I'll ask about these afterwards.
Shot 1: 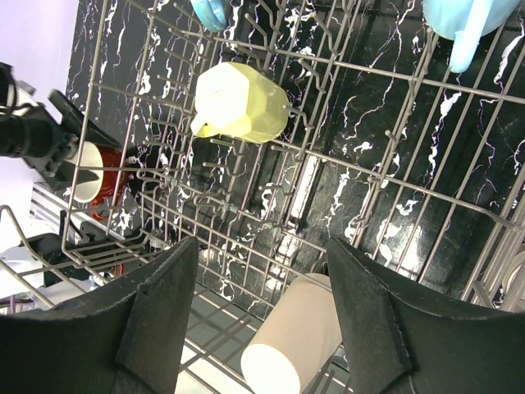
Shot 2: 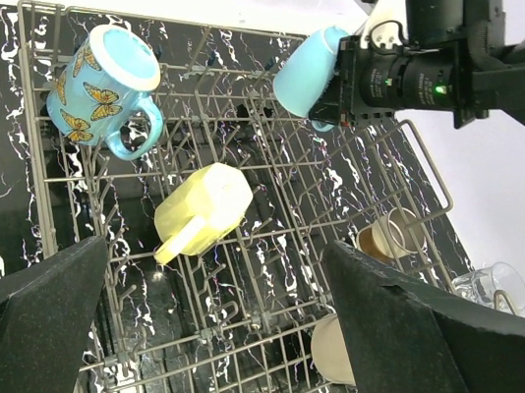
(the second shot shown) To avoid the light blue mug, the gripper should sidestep right.
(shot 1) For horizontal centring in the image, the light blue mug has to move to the left.
